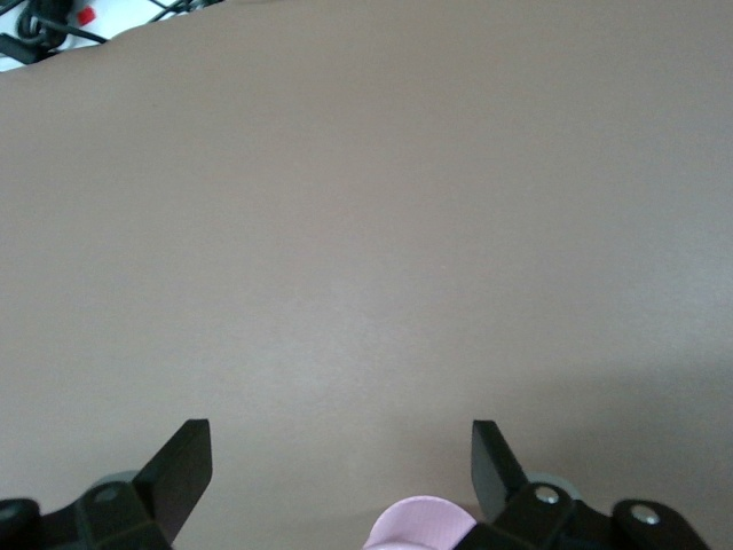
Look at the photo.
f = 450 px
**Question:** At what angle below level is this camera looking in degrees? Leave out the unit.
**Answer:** 72

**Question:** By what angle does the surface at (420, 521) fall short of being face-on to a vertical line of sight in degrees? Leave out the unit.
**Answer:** 87

